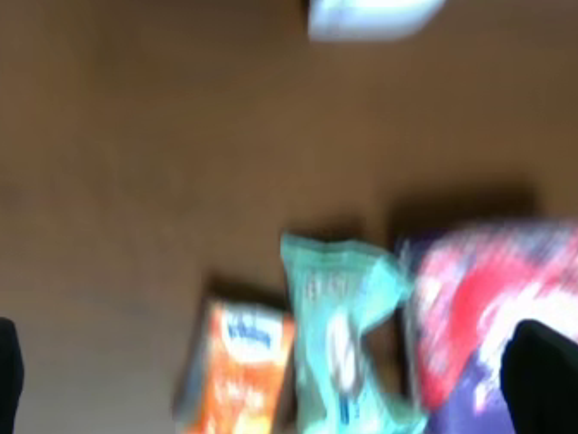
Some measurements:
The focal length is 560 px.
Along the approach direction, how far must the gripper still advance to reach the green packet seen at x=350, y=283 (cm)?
That'd be 19.1 cm.

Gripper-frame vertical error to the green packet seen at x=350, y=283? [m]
Move the gripper 0.141 m down.

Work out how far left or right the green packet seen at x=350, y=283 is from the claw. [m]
It's 0.053 m to the right.

